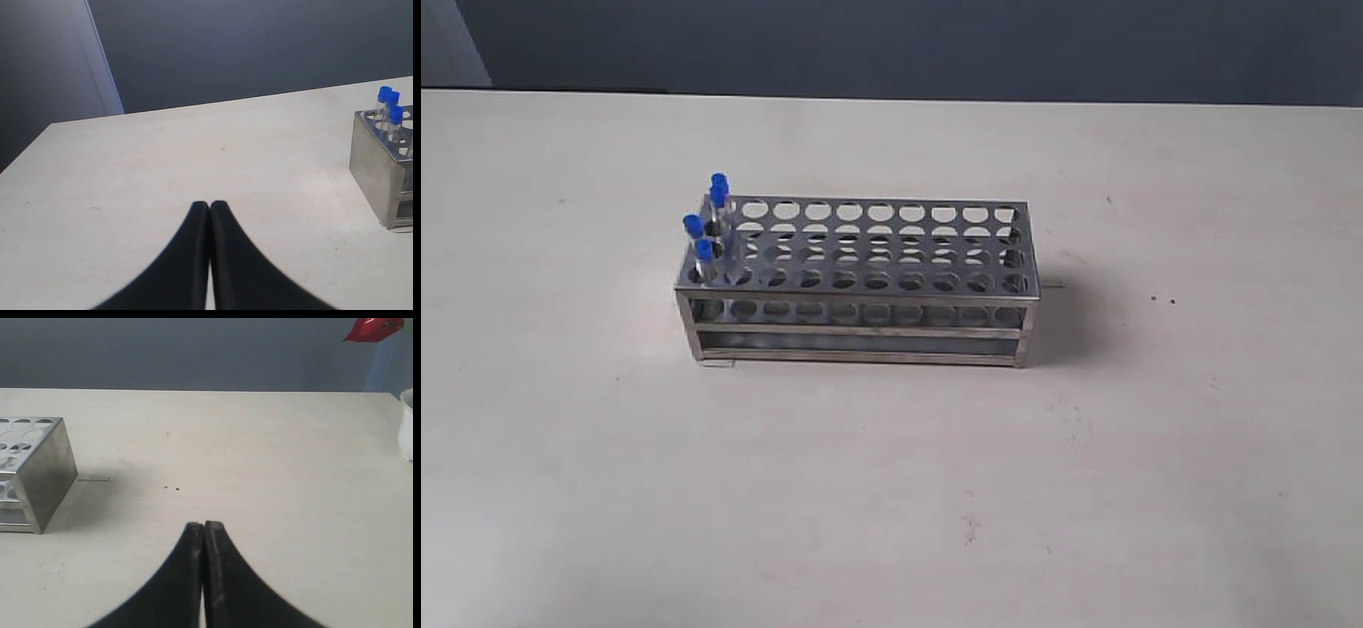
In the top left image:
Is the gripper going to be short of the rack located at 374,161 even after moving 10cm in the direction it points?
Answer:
yes
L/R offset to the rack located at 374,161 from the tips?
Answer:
18.9cm right
